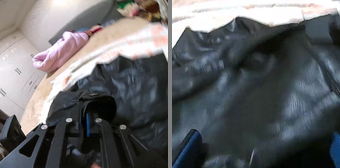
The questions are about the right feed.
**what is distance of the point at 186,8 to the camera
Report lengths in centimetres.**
51.3 centimetres.

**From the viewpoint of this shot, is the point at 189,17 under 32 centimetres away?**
No.

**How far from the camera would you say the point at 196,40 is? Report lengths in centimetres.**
31.5 centimetres.

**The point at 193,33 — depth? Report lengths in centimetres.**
32.7 centimetres.

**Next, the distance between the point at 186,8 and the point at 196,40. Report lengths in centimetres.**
26.8 centimetres.

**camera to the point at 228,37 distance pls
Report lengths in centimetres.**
36.6 centimetres.

